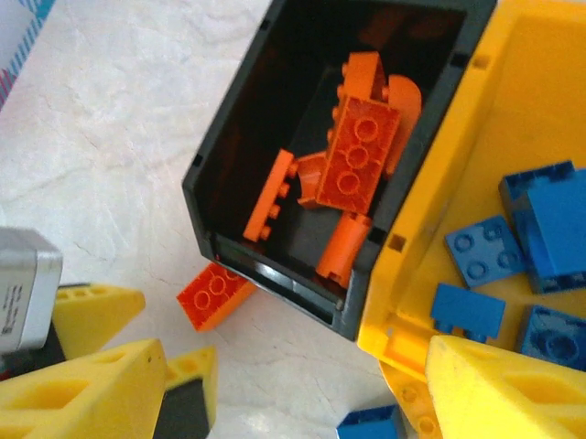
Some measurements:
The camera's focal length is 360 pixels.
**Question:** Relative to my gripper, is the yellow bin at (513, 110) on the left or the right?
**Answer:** right

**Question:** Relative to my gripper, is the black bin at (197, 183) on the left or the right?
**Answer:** left

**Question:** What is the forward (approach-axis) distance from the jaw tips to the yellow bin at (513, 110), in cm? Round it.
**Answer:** 15 centimetres

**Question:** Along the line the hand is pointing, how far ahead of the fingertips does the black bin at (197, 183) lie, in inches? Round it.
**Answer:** 5 inches

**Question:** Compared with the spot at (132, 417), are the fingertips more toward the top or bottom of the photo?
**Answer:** top

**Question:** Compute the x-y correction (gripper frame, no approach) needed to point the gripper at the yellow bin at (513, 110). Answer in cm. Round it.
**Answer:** right by 13 centimetres and up by 4 centimetres

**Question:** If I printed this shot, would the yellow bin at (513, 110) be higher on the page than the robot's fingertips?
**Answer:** yes

